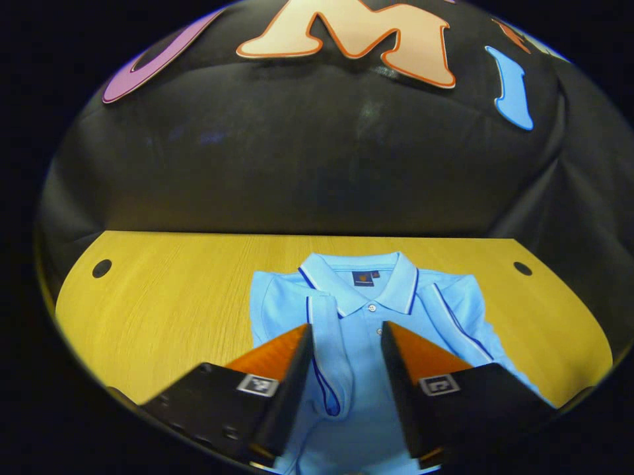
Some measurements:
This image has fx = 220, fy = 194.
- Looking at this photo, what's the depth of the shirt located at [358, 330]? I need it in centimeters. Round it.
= 18
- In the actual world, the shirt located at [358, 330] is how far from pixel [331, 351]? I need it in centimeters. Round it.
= 4
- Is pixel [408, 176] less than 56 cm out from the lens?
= Yes.
